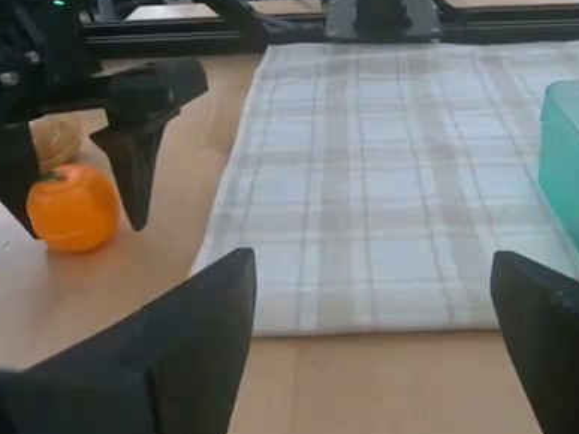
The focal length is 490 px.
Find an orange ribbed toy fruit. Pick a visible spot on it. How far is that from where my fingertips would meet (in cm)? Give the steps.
Where the fingertips would meet: at (379, 278), depth ≈ 10.9 cm
Orange ribbed toy fruit: at (71, 201), depth ≈ 29.2 cm
Ahead = object depth - fingertip depth = 29.2 - 10.9 = 18.3 cm
Right of the fingertips ≈ -16.9 cm
Down from the fingertips ≈ -1.5 cm
Straight-line distance = sqrt(ahead^2 + right^2 + down^2) = sqrt(18.3^2 + (-16.9)^2 + (-1.5)^2) = 25.0 cm
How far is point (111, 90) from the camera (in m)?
0.261
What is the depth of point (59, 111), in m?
0.269
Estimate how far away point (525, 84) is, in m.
0.453
